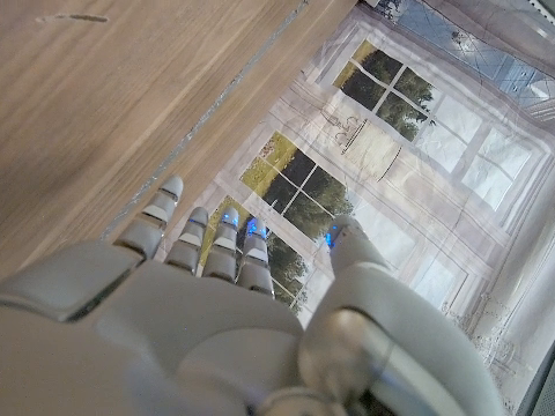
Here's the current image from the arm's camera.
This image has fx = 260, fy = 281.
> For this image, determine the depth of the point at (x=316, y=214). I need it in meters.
around 0.609m
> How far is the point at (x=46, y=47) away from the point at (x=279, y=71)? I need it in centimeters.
around 43.3cm
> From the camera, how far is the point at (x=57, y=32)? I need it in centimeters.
around 11.5cm
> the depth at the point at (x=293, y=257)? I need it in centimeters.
around 58.1cm
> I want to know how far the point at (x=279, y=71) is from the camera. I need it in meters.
around 0.498m
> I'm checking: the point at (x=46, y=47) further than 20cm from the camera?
no
